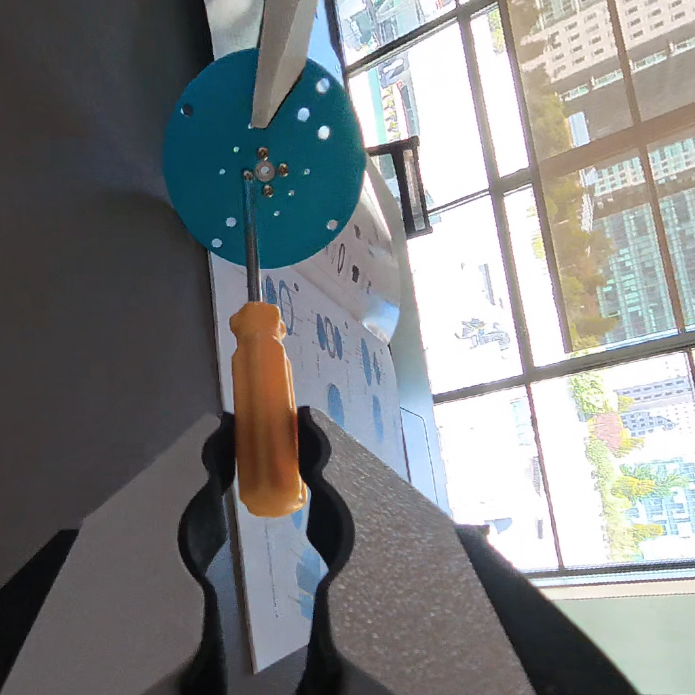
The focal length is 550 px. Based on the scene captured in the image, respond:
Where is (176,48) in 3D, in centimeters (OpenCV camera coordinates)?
(-8.0, -13.0, 27.4)

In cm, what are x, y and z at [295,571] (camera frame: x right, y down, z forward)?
(-2.5, 11.0, 24.8)

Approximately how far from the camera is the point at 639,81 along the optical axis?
3.735 meters

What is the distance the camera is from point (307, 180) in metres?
0.242

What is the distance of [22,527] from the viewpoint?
4.86 inches

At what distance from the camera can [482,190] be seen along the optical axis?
3927mm

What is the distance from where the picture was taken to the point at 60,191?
0.175 metres

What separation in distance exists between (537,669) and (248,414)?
9.2cm

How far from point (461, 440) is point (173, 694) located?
3689 mm

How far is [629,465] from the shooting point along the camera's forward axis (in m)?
3.254

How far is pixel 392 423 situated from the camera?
0.470 metres

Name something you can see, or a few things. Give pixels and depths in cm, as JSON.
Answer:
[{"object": "blue plate", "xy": [293, 210], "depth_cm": 24.8}, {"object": "orange-handled screwdriver", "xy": [263, 414], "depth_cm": 13.9}]

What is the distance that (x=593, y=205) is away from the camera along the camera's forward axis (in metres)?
3.669

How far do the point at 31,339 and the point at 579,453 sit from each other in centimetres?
358.4
